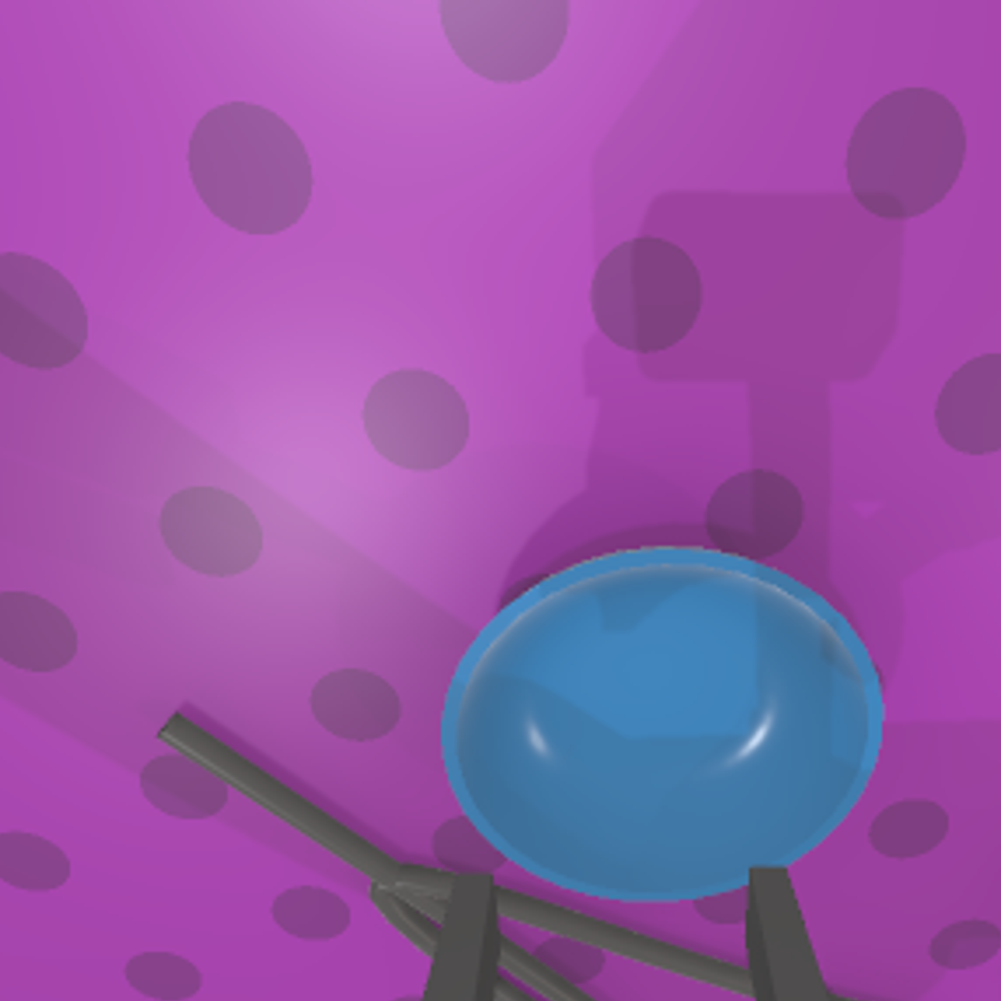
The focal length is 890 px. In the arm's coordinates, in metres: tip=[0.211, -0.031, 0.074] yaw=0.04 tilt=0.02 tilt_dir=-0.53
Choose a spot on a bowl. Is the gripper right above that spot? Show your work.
Bowl: pixel (663, 726)
Going straight down, the gripper lands at: (611, 685)
Offset right in the image ≈ 0.012 m
Offset up in the image ≈ -0.011 m
Image right, in the arm's axes = (cos(yaw), sin(yaw)) = (cos(0.04), sin(0.04)) = (0.999, 0.040)
Image up, in the arm's axes = (-sin(yaw), cos(yaw)) = (-0.040, 0.999)
Move = offset right * image right + offset up * image up = 0.012 * (0.999, 0.040) + (-0.011) * (-0.040, 0.999) = (0.012, -0.011) m
Goal = tip + move = (0.211, -0.031) + (0.012, -0.011) = (0.223, -0.042) m
Length of the move = sqrt(0.012^2 + (-0.011)^2) = 0.016 m
Lined up (within 0.02 m)? 0.016 < 0.02, so yes
